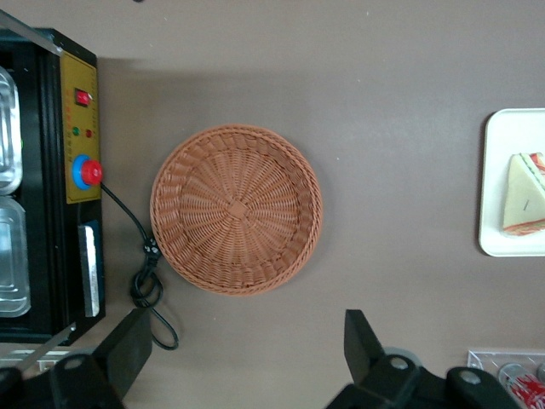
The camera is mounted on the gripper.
Query: What's the distance from my viewpoint to the tray at (502, 145)? (in centimeters) Answer in a sentence.
Result: That's 58.7 cm.
Query: Depth estimate for the spot at (161, 397), please. (in centimeters) Tell me briefly.
Result: Approximately 66.4 cm.
Query: Need the farther of the spot at (421, 395) and the spot at (220, 375) from the camera. Answer in a sentence.
Result: I'd go with the spot at (220, 375).
Query: For the spot at (374, 89) and the spot at (74, 355), whose distance to the camera is larger? Answer in a sentence.
Result: The spot at (374, 89) sits farther back.
Query: Tell me how far into the scene the spot at (484, 110) sits, measured from the camera. (in centimeters) Tell me briefly.
Result: 58.4 cm.
Query: Range to the spot at (74, 89)? (in centimeters) Answer in a sentence.
Result: That's 51.0 cm.
